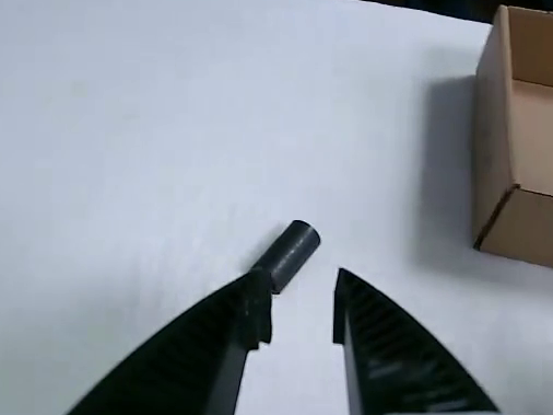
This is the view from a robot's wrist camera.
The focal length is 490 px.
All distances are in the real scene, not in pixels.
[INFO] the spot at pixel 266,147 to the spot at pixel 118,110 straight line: 92 mm.
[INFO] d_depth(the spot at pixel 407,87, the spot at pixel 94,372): 123 mm.
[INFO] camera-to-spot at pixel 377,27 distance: 369 mm.
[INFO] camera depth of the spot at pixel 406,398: 84 mm.
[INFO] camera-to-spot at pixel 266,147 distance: 288 mm.
